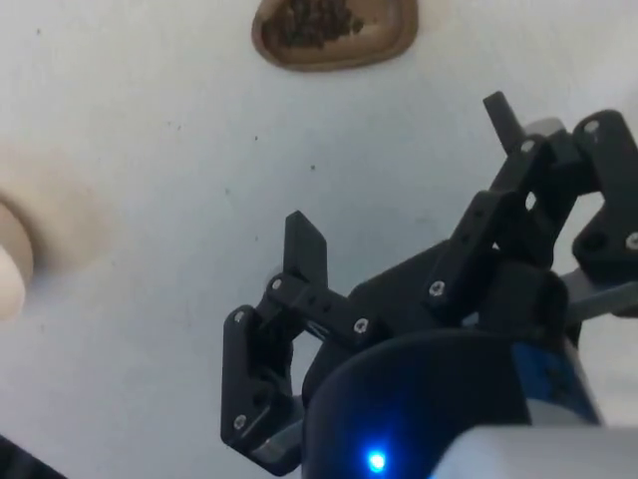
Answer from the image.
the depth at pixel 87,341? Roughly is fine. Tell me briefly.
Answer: The depth of pixel 87,341 is 57 cm.
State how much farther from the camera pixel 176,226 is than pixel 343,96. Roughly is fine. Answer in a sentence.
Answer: The depth offset of pixel 176,226 relative to pixel 343,96 is 8 cm.
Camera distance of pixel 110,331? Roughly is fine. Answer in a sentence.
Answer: The estimated depth of pixel 110,331 from the camera is 56 cm.
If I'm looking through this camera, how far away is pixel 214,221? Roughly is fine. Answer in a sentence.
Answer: From where the picture was taken, pixel 214,221 is about 47 cm away.
